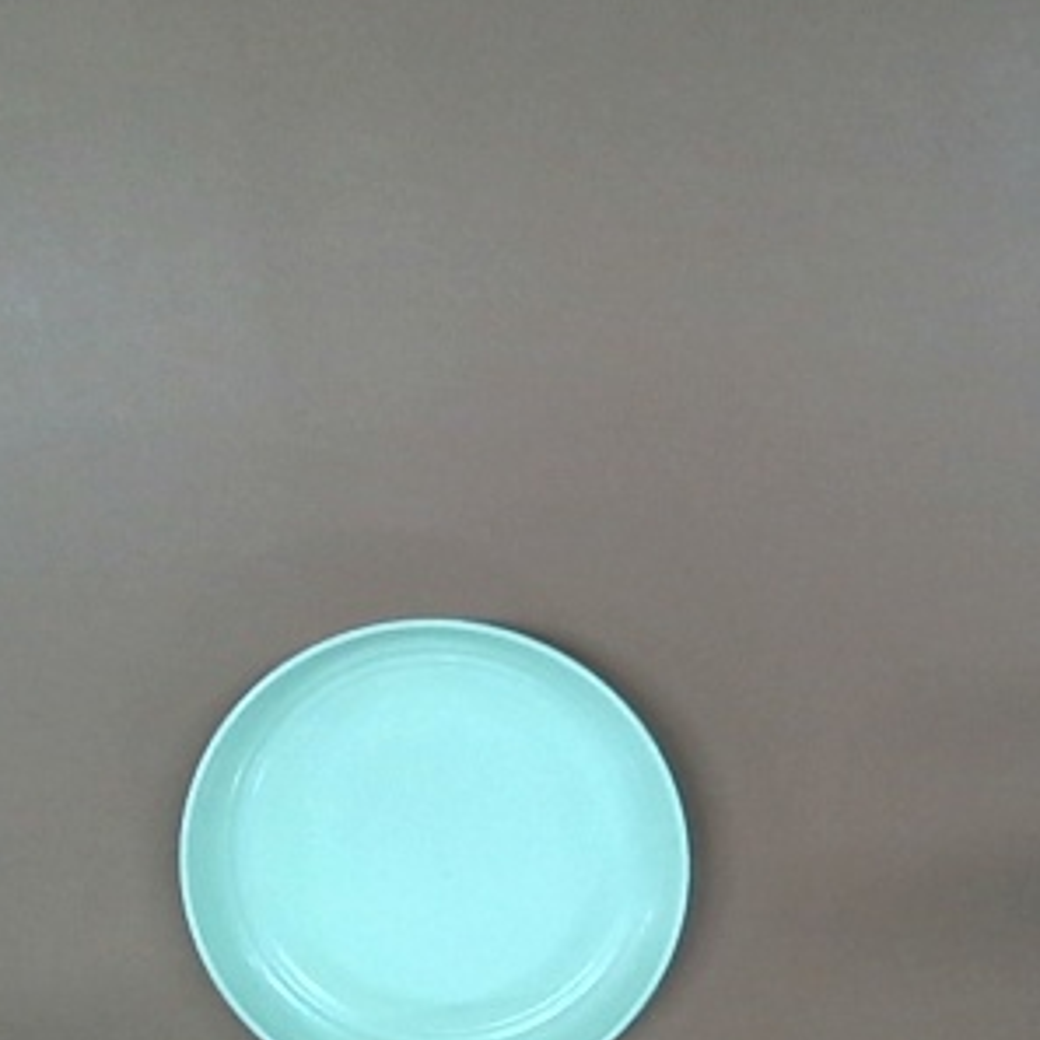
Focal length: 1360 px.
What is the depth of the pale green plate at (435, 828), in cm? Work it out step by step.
Actual size ≈ 19.8 cm
Edge pixels: (183, 863), (688, 863)
Size in pixels = 688 - 183 = 505 px
Distance from the camera = focal length * actual size / size in pixels = 1360 * 19.8 / 505 = 53.3 cm
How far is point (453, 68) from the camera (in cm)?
49.8
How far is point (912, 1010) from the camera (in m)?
0.56
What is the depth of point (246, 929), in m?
0.55
